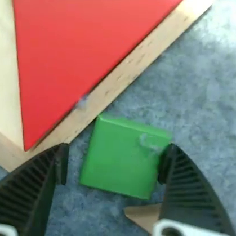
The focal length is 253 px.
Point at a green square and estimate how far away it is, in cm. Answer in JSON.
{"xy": [123, 154], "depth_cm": 11.4}
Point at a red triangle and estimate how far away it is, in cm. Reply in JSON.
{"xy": [65, 50], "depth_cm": 10.0}
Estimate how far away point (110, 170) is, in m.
0.116
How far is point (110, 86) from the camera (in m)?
0.105
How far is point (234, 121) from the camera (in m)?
0.118
